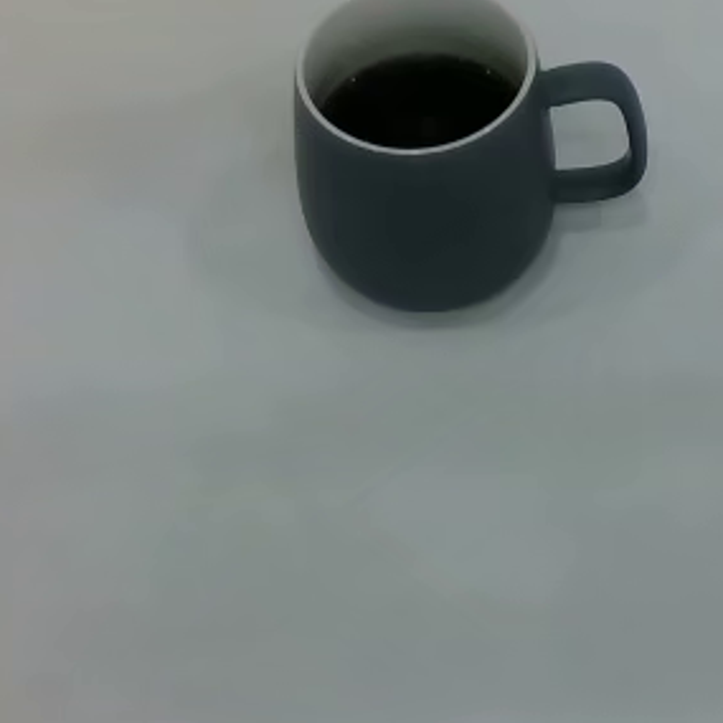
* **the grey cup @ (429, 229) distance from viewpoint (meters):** 0.540
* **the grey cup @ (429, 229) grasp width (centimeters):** 10.5
